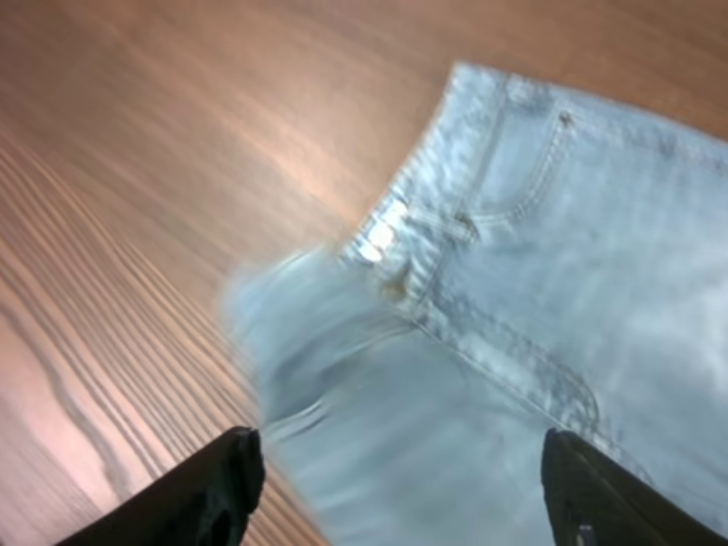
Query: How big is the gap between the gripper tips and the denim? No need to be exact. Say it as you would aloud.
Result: twelve inches
